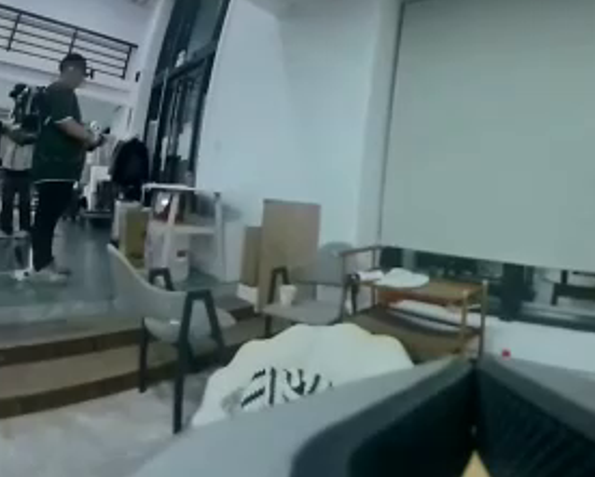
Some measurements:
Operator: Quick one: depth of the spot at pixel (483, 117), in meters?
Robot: ~1.6 m
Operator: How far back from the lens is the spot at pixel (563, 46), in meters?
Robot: ~1.2 m
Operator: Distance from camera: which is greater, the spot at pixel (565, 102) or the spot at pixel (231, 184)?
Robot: The spot at pixel (231, 184)
